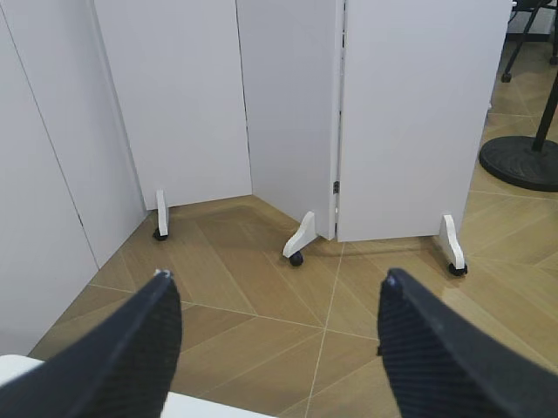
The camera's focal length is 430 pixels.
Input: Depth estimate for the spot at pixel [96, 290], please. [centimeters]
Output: about 133.4 centimeters
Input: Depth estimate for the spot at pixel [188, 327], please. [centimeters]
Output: about 119.4 centimeters
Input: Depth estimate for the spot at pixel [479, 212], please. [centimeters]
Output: about 160.8 centimeters
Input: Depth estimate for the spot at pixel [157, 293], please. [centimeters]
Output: about 10.1 centimeters
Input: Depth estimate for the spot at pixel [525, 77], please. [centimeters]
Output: about 300.9 centimeters
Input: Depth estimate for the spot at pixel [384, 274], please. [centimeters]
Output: about 133.5 centimeters
